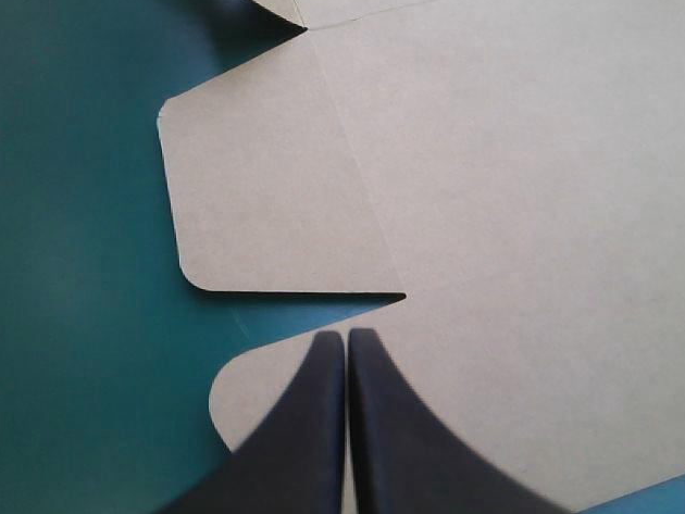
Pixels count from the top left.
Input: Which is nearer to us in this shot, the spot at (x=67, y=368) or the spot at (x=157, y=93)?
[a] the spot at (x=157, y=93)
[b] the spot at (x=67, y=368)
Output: b
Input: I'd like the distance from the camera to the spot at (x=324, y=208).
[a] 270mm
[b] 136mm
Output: a
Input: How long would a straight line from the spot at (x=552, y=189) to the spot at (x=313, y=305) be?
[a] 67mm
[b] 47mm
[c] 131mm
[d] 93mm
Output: c
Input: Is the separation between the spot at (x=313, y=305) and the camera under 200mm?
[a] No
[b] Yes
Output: a
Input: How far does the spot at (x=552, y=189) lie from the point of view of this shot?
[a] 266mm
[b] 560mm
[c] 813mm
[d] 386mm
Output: a
